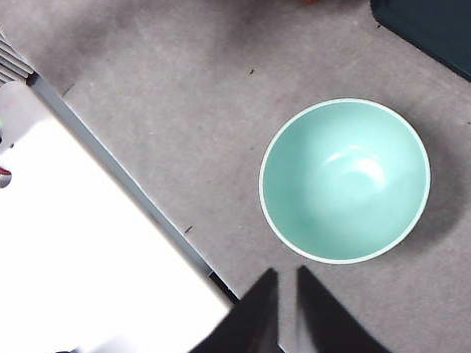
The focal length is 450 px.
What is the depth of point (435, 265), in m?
0.33
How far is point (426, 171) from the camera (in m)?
0.30
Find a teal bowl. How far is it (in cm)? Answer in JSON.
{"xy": [344, 178], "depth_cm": 37.1}
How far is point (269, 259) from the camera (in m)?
0.37
